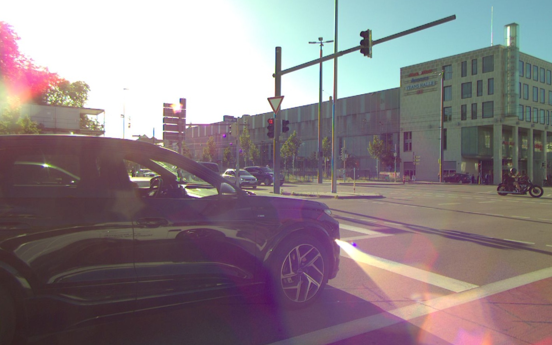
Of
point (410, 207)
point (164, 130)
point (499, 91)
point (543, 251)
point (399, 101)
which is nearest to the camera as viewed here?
point (543, 251)

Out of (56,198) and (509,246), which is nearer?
(56,198)

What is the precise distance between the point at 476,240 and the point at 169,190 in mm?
6258

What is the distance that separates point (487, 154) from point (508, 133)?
6.06 meters

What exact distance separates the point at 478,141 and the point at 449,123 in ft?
17.4

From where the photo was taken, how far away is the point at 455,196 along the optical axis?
1906 centimetres

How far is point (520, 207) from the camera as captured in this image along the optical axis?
1412 centimetres

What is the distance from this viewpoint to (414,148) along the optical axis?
72.4 m

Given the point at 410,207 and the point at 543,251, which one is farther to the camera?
the point at 410,207

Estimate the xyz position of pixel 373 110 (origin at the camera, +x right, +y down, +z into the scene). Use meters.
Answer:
(19.79, -12.31, 79.85)

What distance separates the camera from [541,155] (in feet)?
232

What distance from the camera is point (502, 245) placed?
7.38m

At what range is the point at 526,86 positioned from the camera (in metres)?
67.2

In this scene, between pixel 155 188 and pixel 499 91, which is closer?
pixel 155 188

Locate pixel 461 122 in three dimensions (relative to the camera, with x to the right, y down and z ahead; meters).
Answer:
(30.89, -8.08, 65.72)

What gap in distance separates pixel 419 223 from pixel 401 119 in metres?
68.8

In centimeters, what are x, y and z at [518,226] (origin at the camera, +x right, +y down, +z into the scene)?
(580, 125, 957)

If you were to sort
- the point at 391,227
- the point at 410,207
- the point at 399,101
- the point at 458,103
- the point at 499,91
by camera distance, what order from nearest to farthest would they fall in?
the point at 391,227
the point at 410,207
the point at 499,91
the point at 458,103
the point at 399,101

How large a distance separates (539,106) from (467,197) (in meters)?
65.0

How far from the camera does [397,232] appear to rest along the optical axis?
834 centimetres

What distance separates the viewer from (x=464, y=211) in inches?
491

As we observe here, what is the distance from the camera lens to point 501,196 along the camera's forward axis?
63.5ft

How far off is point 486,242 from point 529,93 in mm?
73511
